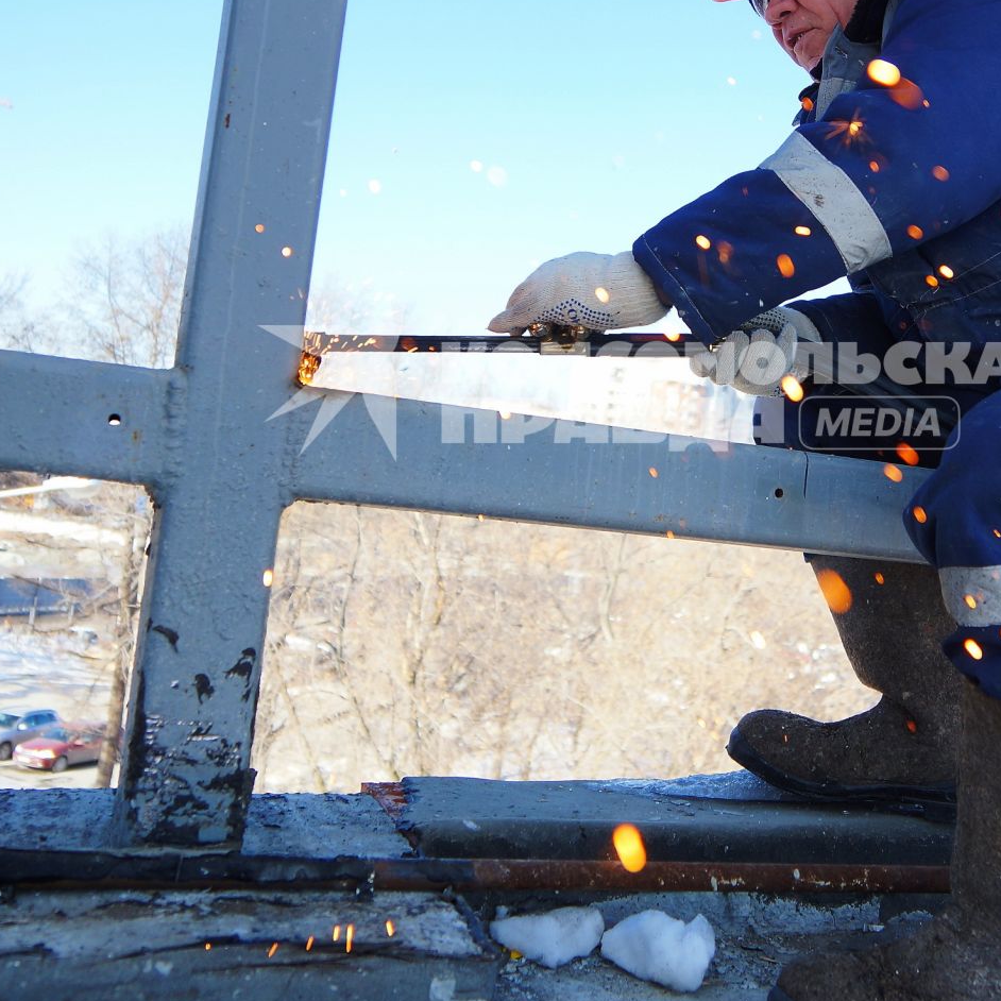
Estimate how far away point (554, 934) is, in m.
1.11
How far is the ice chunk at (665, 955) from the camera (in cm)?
111.3
